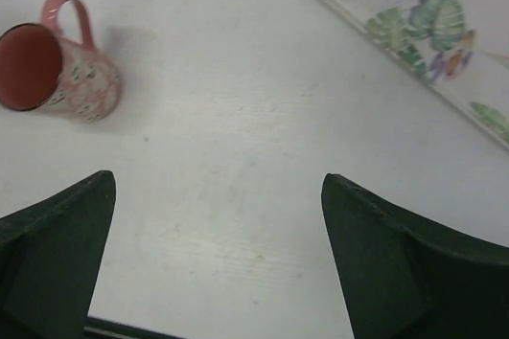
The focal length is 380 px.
Q1. whats the distance to the leaf-patterned tray located at (420, 28) from the gripper fingers
(in inches) Answer in a sentence.
A1. The straight-line distance between the gripper tips and the leaf-patterned tray located at (420, 28) is 13 inches.

